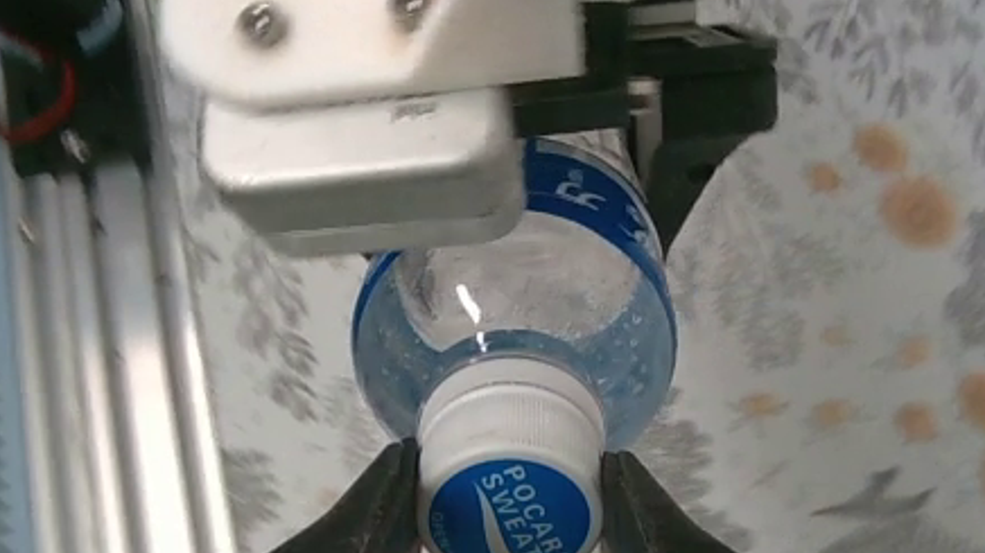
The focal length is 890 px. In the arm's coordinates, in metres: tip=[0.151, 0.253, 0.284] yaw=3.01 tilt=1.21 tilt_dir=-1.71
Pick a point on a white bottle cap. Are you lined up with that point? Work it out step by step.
White bottle cap: at (509, 490)
Going straight down, the gripper lands at: (515, 467)
Gap right in the image ~ -0.002 m
Gap up in the image ~ -0.009 m
Image right, in the arm's axes = (cos(yaw), sin(yaw)) = (cos(3.01), sin(3.01)) = (-0.991, 0.131)
Image up, in the arm's axes = (-sin(yaw), cos(yaw)) = (-0.131, -0.991)
Move = gap right * image right + gap up * image up = -0.002 * (-0.991, 0.131) + (-0.009) * (-0.131, -0.991) = (0.003, 0.009) m
Goal = tip + move = (0.151, 0.253) + (0.003, 0.009) = (0.154, 0.262) m
Distance to move = sqrt(0.003**2 + 0.009**2) = 0.009 m
Lined up (within 0.02 m)? 0.009 < 0.02, so yes
